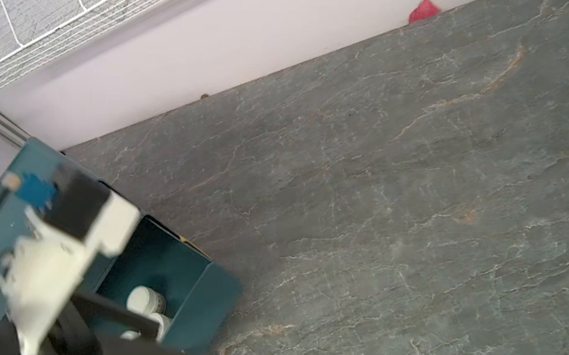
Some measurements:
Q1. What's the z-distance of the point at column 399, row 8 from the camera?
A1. 631 mm

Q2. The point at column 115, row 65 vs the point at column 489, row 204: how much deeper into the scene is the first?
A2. 249 mm

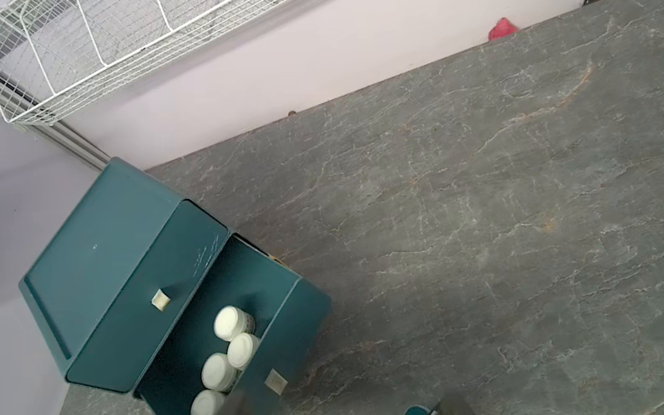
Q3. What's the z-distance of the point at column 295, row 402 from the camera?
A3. 524 mm

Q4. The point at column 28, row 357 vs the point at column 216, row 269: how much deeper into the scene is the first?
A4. 241 mm

